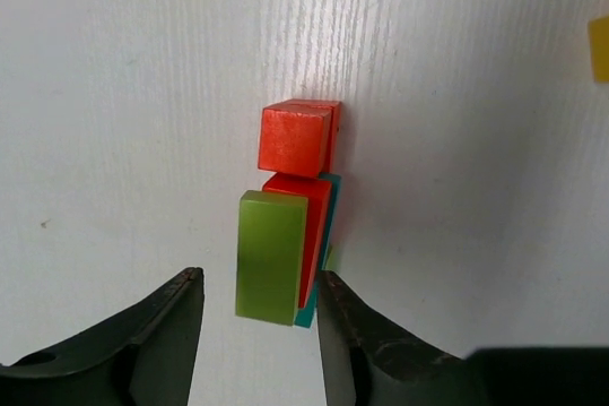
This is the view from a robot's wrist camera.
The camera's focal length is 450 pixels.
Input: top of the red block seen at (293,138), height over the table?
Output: 5.0 centimeters.
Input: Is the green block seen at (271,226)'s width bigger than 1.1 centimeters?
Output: Yes.
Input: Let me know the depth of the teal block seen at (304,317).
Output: 21.6 centimeters.
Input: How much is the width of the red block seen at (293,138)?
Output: 2.6 centimeters.
